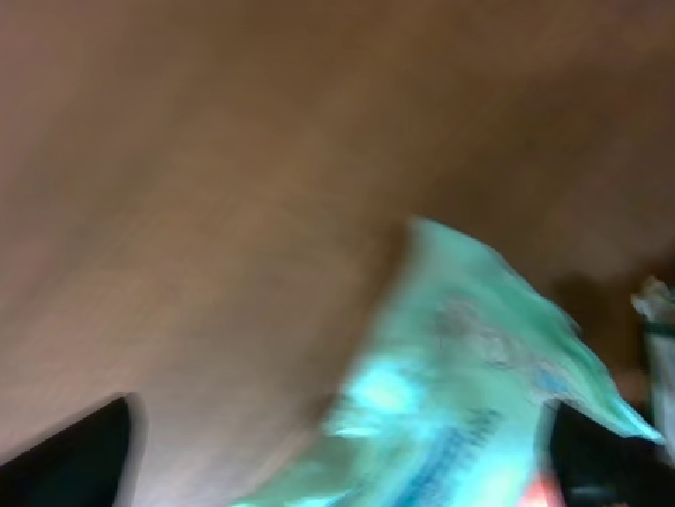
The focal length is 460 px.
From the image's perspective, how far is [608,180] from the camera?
0.529 feet

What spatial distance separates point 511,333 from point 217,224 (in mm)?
123

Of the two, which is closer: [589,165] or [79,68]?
[589,165]

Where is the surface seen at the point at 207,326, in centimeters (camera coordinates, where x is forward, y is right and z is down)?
(18.7, -5.3, 3.0)

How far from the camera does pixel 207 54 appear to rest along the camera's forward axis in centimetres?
20.5

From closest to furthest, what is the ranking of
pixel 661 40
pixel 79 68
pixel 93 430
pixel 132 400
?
pixel 93 430
pixel 661 40
pixel 132 400
pixel 79 68

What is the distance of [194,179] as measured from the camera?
0.648 ft

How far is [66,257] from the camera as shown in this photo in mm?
208

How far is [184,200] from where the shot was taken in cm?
19.7

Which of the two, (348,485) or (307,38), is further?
(307,38)

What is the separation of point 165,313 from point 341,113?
0.111m

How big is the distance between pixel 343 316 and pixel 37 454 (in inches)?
4.66

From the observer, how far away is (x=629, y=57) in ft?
0.541

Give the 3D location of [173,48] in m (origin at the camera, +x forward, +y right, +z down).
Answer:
(0.210, -0.076, -0.095)

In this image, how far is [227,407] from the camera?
7.13 inches

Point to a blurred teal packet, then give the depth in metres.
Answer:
[471,368], 0.161 metres

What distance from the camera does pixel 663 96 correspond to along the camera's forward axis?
0.528 ft

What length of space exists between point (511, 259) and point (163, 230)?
0.143 metres
